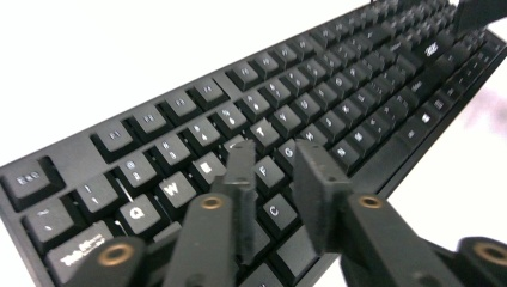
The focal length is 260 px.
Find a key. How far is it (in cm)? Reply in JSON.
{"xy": [53, 220], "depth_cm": 10.5}
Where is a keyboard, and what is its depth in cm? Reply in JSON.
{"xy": [366, 72], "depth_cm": 19.6}
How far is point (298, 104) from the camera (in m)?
0.164
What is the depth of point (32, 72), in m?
0.161
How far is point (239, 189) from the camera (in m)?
0.075
